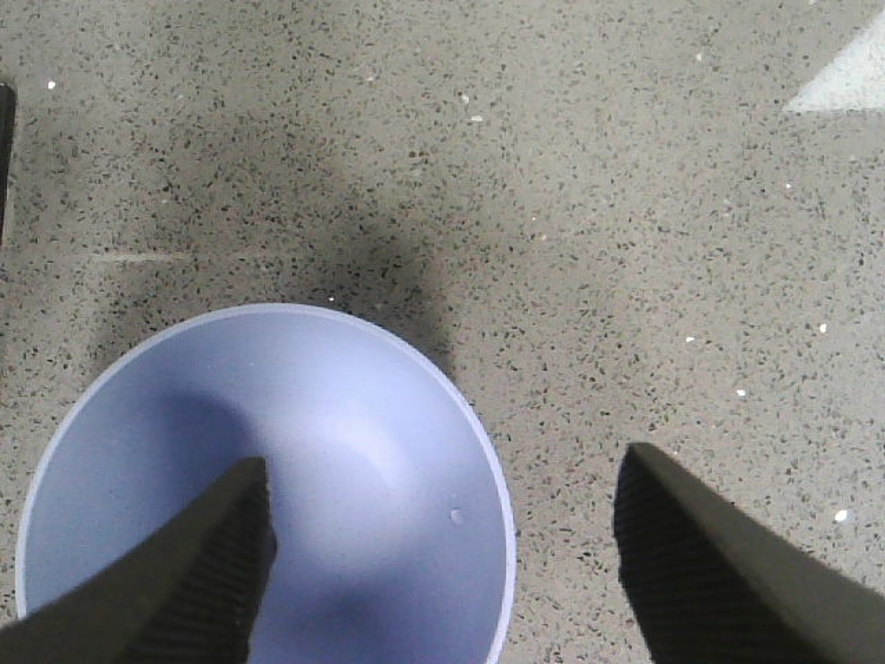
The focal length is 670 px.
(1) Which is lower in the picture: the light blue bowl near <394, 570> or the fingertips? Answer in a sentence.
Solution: The light blue bowl near <394, 570> is lower in the picture.
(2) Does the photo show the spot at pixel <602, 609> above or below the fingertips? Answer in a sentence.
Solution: The spot at pixel <602, 609> appears below the fingertips in the photo.
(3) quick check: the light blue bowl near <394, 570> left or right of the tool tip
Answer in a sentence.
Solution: It's left for the light blue bowl near <394, 570>.
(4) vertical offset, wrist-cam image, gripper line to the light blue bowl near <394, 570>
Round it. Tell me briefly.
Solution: 10 centimeters down in the wrist view.
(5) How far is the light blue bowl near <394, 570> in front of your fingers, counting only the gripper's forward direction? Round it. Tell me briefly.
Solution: 10 centimeters or so.
